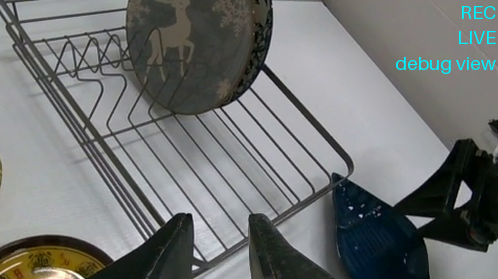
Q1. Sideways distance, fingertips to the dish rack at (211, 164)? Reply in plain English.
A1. Roughly 1.0 inches to the left for the dish rack at (211, 164).

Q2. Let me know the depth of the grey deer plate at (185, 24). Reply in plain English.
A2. That's 19.8 inches.

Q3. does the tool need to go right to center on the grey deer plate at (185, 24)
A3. No.

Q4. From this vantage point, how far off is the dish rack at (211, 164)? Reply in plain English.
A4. About 21.4 inches.

